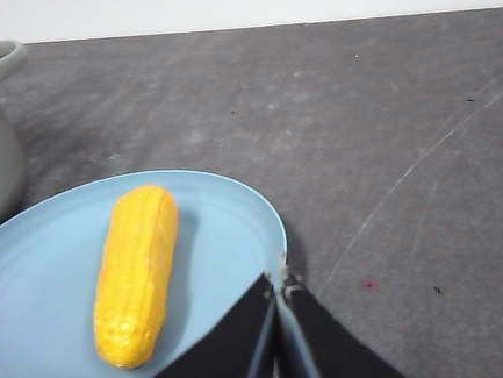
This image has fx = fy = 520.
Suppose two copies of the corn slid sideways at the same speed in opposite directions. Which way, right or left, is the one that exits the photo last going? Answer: Right.
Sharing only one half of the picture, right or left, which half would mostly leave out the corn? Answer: Right.
